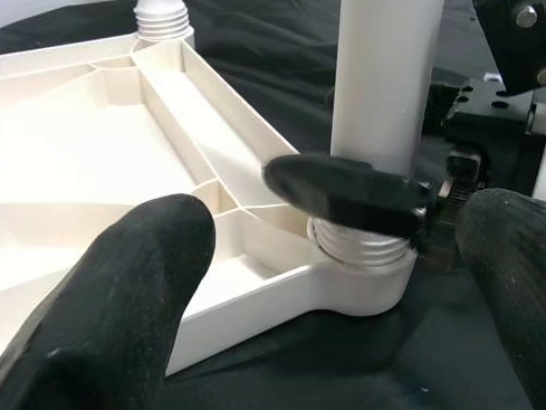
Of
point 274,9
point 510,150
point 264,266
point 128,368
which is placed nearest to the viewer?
point 128,368

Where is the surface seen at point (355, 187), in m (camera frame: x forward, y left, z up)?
(0.165, -0.030, 0.007)

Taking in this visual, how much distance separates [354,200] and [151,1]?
31.0 cm

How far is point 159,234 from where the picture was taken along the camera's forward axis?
0.080 meters

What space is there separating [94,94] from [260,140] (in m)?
0.156

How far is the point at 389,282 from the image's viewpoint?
0.662 ft

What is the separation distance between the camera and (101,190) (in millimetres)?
278

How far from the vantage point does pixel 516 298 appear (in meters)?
0.075

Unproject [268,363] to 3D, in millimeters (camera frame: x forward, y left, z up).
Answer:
(200, 2, -69)

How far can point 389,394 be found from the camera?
18.5 centimetres

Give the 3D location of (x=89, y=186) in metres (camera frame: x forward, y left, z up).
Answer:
(0.283, 0.111, 0.012)

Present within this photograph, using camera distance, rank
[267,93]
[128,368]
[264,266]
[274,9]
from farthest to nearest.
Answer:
1. [274,9]
2. [267,93]
3. [264,266]
4. [128,368]

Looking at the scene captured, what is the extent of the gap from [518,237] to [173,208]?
0.205 ft

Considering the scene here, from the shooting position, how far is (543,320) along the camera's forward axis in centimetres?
6.8

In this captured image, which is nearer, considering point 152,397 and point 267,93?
point 152,397

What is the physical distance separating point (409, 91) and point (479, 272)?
0.090m

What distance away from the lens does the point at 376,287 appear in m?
0.202

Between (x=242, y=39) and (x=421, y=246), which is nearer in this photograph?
(x=421, y=246)

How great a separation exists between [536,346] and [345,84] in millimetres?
120

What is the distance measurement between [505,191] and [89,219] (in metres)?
0.204

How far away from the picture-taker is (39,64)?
1.237ft

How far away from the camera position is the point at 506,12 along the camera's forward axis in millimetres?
129
